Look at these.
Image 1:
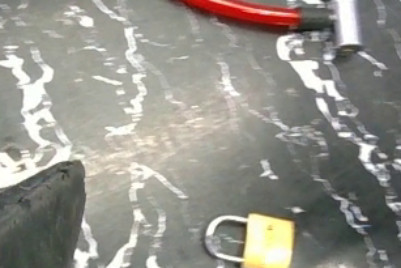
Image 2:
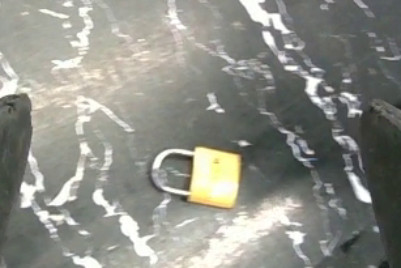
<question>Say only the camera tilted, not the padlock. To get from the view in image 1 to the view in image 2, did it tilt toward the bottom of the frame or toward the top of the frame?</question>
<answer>Toward the bottom of the frame</answer>
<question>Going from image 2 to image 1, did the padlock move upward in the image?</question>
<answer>No</answer>
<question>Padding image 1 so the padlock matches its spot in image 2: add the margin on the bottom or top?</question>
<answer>Bottom</answer>
